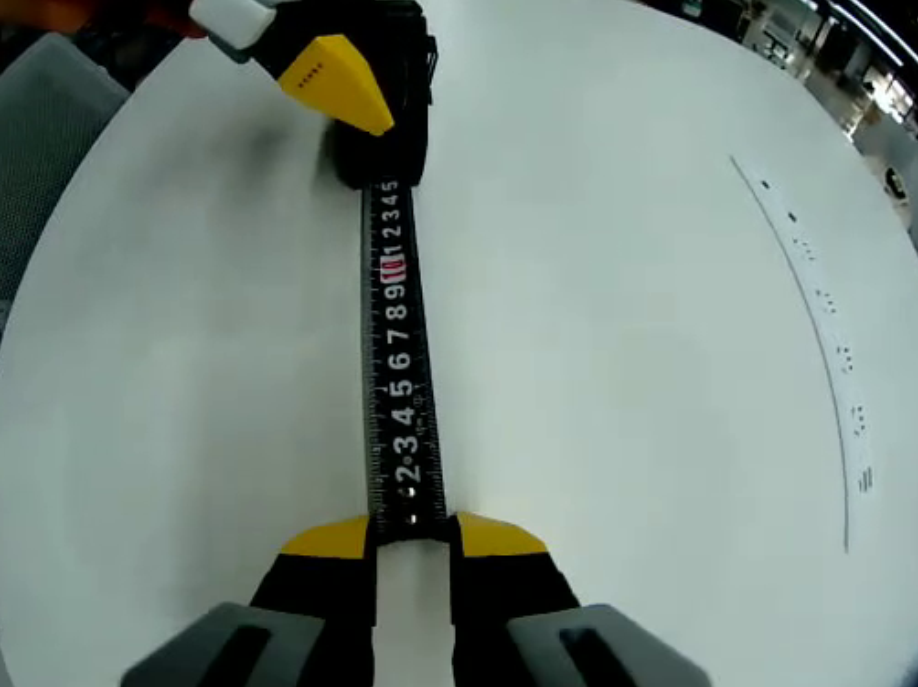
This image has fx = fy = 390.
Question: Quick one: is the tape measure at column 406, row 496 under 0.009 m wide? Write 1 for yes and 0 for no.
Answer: 0

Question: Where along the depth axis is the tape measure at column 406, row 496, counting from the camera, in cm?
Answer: 11.2 cm or so.

